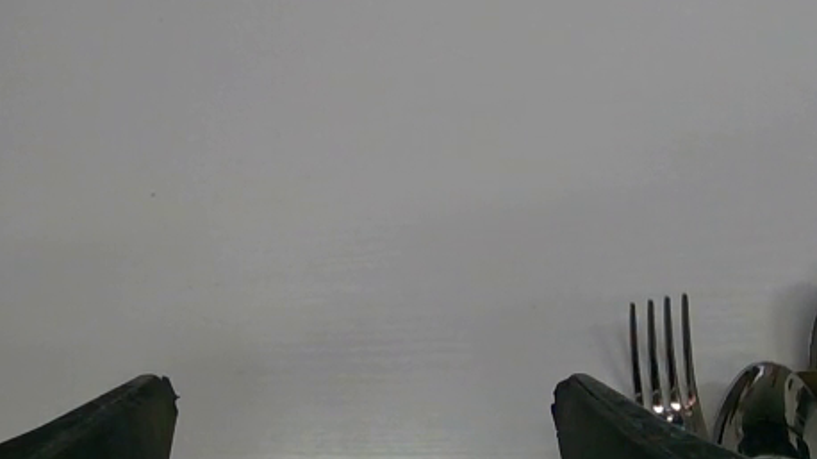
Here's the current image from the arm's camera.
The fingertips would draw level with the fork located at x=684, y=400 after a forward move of 6 cm.
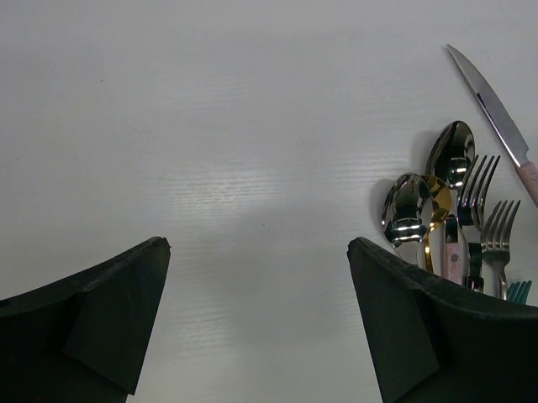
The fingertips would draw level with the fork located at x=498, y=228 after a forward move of 7 cm.
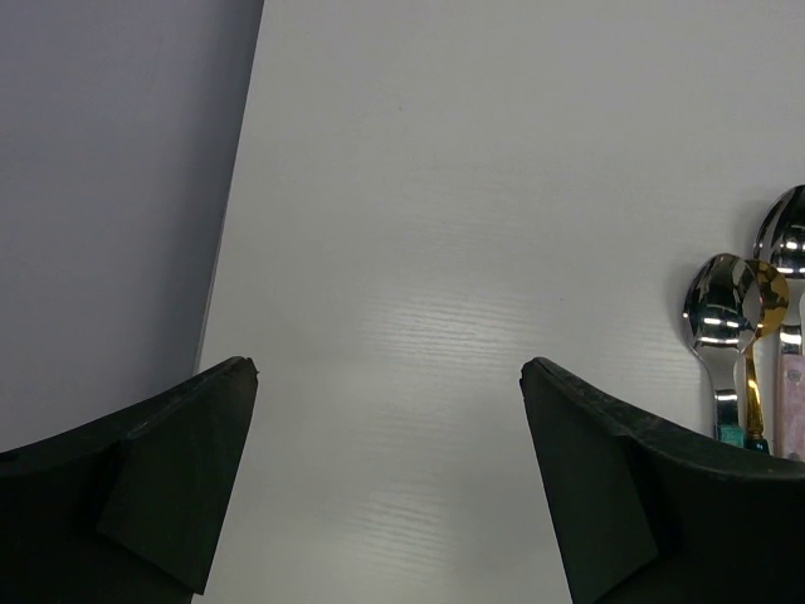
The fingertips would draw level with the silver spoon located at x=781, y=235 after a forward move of 12 cm.
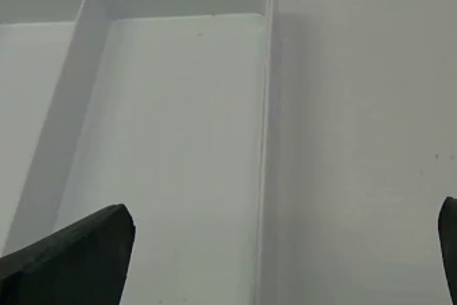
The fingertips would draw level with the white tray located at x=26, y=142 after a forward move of 10 cm.
